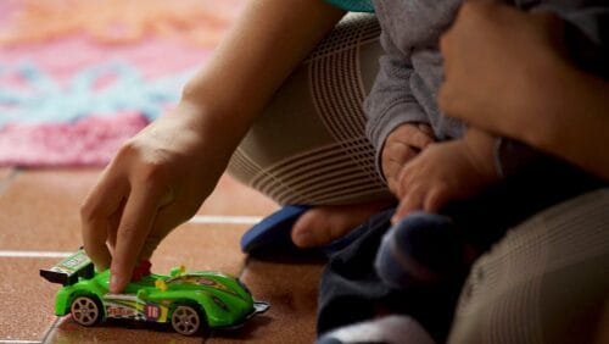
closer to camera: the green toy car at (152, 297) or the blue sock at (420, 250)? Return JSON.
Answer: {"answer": "blue sock"}
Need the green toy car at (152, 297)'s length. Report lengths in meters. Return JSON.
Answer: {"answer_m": 0.18}
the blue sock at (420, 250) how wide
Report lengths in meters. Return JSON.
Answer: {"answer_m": 0.06}
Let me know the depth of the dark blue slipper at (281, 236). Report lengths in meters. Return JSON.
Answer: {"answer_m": 1.61}
